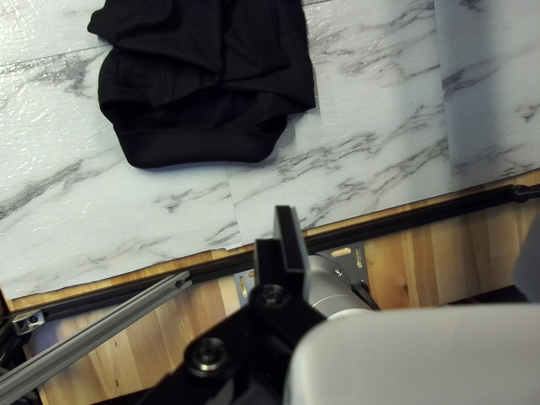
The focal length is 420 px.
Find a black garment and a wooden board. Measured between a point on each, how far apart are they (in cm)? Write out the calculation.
Black garment: pixel (206, 71), depth ≈ 48.0 cm
Wooden board: pixel (438, 262), depth ≈ 61.1 cm
Offset in the image plane ≈ 40.5 cm
Depth offset = 61.1 − 48.0 = 13.1 cm
Straight-line distance = √(offset in the image plane² + depth offset²) = √(40.5² + 13.1²) = 42.6 cm
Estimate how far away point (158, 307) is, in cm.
56.1
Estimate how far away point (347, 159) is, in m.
0.55
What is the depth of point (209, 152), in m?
0.49
